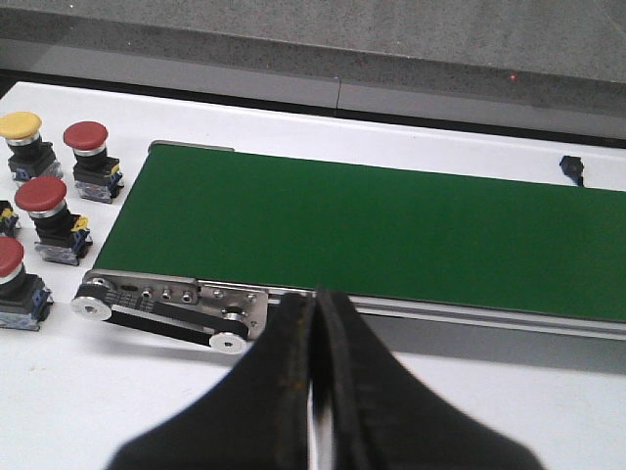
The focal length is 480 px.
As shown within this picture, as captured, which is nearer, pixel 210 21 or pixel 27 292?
pixel 27 292

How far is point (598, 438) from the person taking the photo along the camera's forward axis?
1.177ft

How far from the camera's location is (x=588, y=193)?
1.470 feet

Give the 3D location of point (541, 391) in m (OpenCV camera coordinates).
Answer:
(0.180, 0.140, 0.382)

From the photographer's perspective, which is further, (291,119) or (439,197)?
(291,119)

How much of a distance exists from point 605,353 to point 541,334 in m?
0.054

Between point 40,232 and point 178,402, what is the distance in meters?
0.183

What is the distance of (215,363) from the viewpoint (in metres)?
0.373

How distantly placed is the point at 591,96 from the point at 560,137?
66 mm

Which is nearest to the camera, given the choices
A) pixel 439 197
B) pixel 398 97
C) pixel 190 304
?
pixel 190 304

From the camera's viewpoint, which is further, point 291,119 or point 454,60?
point 291,119

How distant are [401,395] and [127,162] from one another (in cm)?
50.6

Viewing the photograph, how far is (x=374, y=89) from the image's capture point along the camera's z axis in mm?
593

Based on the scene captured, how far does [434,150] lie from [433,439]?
1.818 feet

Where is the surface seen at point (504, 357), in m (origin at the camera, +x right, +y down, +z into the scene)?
(0.157, 0.119, 0.400)

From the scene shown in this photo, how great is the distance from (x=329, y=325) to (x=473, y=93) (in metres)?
0.549

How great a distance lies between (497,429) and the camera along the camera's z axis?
0.358 metres

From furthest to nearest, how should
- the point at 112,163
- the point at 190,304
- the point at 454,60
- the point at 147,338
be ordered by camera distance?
the point at 454,60
the point at 112,163
the point at 147,338
the point at 190,304

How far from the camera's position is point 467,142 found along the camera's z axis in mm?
608

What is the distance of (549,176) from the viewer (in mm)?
573

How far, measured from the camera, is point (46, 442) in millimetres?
323

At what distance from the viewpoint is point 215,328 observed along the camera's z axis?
0.341 meters

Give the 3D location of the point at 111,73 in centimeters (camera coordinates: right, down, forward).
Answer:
(-25.5, -17.5, 60.8)
